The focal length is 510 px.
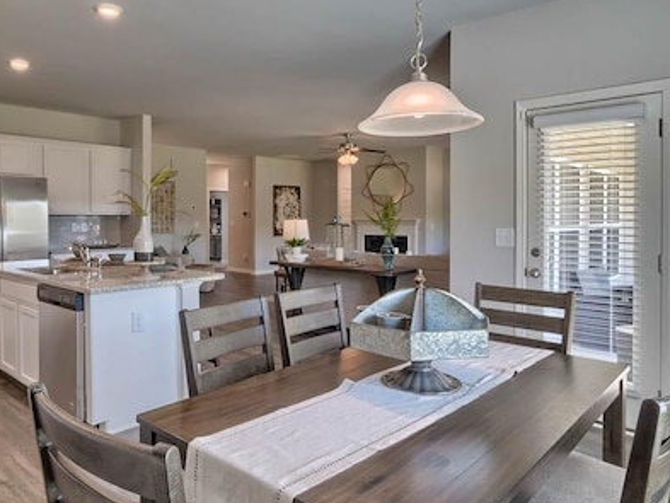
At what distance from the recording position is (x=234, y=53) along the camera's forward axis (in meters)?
4.14

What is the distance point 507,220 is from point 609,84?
99cm

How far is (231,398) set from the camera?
147 centimetres

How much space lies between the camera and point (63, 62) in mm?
4211

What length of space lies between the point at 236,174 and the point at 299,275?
728 cm

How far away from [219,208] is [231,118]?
5.54m

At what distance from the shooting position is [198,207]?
9536 millimetres

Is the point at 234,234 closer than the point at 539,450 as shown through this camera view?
No

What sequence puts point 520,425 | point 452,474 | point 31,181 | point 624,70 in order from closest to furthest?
point 452,474
point 520,425
point 624,70
point 31,181

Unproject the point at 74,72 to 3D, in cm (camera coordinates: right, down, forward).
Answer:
(-245, -168, 452)

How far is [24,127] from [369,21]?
15.3 feet

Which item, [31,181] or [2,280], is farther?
[31,181]

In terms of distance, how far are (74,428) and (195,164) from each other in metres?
9.09

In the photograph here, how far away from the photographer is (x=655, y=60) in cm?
297

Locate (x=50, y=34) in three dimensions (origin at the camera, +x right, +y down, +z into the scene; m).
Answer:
(-2.14, -1.62, 3.60)

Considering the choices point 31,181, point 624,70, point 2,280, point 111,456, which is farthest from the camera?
point 31,181

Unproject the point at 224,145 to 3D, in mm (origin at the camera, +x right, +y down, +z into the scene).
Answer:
(-2057, -1948, 9153)

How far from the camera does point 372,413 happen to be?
4.58 feet

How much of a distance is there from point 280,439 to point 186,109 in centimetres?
570

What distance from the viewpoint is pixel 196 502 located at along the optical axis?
3.72 ft

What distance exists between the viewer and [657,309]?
304 centimetres

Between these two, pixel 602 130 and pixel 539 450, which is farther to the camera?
pixel 602 130

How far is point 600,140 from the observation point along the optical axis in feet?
10.5
